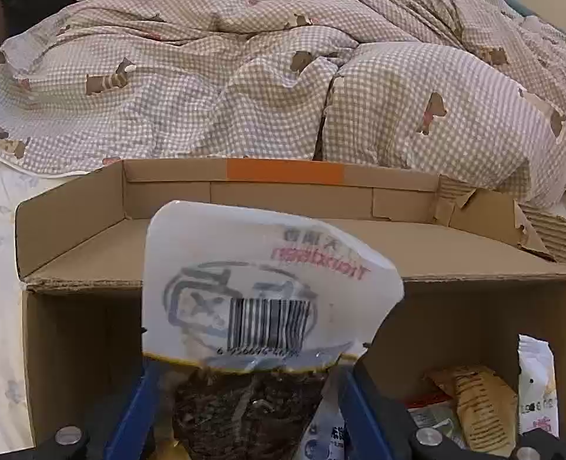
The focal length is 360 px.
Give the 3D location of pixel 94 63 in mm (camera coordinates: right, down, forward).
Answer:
(-249, -238, 413)

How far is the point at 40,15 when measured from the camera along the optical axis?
20.23 inches

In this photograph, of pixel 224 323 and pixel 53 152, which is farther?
pixel 53 152

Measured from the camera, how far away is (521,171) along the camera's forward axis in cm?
32.6

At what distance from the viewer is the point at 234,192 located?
290 millimetres

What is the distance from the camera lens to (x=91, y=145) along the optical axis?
0.379 metres

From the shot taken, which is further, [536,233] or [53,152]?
[53,152]

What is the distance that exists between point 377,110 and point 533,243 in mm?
208

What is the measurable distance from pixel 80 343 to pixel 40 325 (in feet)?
0.137

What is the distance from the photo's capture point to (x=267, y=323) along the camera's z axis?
0.092 metres

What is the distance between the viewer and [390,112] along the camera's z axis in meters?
0.350

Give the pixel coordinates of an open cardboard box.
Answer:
[432,250]

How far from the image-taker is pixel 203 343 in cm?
9.0

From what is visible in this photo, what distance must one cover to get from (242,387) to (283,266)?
0.037 meters

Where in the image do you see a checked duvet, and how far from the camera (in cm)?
(304, 84), 38.5 cm

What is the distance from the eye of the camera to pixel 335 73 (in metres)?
0.380

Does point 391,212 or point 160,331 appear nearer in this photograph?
point 160,331

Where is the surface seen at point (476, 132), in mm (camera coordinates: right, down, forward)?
(198, -104, 325)

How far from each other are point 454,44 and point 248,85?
0.334m
